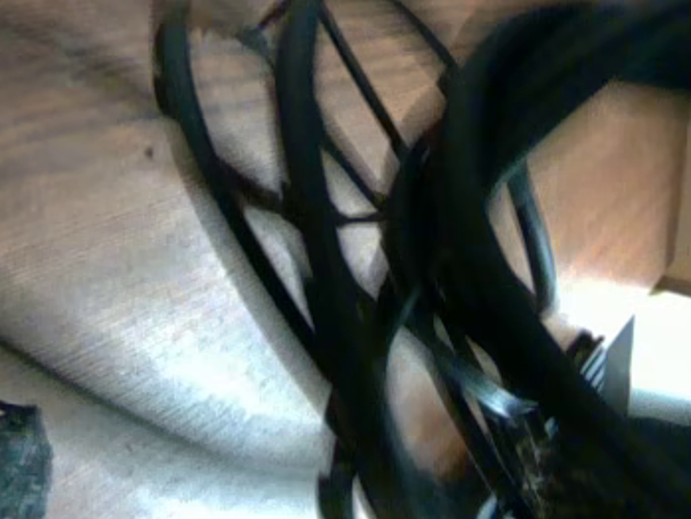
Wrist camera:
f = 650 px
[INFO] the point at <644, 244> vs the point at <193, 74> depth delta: 56.9 centimetres
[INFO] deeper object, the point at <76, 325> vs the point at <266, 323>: the point at <266, 323>
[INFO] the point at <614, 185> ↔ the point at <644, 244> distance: 17.3 centimetres
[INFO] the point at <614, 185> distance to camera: 66.9 centimetres
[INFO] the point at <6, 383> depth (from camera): 20.7 centimetres
